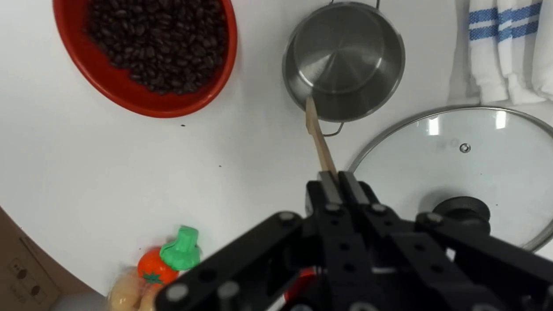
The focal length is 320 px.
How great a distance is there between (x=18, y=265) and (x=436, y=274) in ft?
4.04

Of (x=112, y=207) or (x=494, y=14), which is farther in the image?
(x=112, y=207)

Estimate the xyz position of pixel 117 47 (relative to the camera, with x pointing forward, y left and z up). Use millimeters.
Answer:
(320, 157, 107)

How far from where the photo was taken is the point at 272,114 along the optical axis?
14.28 inches

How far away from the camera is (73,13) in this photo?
295 mm

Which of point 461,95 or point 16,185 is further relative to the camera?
point 16,185

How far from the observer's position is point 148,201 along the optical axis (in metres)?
0.46

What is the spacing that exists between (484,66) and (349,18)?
0.14m

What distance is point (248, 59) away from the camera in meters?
0.34

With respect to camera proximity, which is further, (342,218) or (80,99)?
(80,99)

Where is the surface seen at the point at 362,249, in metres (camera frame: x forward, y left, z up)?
(0.097, -0.026, -0.028)

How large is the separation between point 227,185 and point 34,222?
1.139 ft

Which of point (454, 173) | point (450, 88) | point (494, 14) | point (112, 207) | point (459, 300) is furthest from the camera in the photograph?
point (112, 207)

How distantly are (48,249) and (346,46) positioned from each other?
59.1 centimetres

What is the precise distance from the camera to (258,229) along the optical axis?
0.11m

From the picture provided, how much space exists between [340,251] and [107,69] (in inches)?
12.60

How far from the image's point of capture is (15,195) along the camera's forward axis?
0.49m

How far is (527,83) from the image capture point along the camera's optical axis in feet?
0.96

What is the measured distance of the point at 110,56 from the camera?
12.75 inches

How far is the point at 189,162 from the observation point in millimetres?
416

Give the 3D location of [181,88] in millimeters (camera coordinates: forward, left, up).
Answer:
(333, 98, 70)

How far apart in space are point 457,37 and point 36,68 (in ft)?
1.48

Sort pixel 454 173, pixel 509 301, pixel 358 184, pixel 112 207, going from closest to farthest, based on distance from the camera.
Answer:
pixel 509 301, pixel 358 184, pixel 454 173, pixel 112 207
